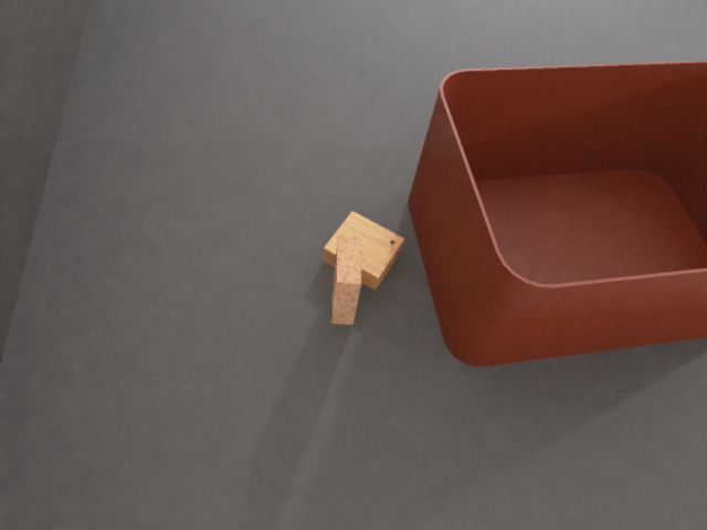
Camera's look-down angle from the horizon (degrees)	59
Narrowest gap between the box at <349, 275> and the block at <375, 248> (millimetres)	5
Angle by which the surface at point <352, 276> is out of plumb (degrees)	89
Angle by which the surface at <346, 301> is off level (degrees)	90
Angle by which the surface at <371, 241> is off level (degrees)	0
